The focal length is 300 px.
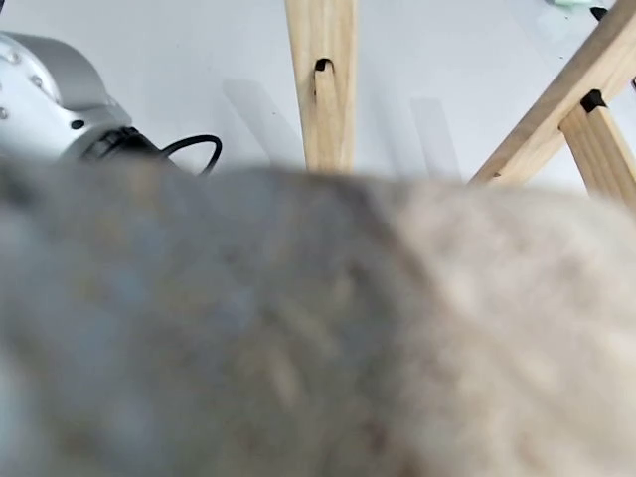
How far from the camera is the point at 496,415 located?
0.065 metres

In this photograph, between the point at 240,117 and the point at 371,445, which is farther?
the point at 240,117

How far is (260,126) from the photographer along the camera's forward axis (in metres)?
0.289

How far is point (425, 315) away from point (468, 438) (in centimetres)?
2.9

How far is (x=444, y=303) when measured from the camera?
8.4 centimetres

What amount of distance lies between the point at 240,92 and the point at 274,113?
0.135 feet

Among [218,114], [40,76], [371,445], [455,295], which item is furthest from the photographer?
[218,114]

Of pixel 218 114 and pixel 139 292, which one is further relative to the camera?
pixel 218 114

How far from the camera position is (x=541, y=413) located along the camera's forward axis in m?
0.063

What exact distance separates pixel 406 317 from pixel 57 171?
115mm

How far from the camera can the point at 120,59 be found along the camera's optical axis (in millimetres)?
300

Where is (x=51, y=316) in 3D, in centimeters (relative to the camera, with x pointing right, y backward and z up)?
(-6.4, -7.1, -1.5)

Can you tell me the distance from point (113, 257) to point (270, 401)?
56 millimetres

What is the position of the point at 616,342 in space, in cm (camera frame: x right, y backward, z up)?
(7.4, -7.4, -2.2)

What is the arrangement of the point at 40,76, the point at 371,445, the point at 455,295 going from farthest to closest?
the point at 40,76 → the point at 455,295 → the point at 371,445

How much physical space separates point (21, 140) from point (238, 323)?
166mm

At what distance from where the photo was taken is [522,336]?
0.254 ft

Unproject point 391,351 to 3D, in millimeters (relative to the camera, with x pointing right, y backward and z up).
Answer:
(17, -74, -24)

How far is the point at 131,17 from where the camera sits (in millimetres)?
321

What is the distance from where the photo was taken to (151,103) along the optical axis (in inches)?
11.26

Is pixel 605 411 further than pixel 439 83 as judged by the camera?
No

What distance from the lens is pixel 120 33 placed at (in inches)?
12.27
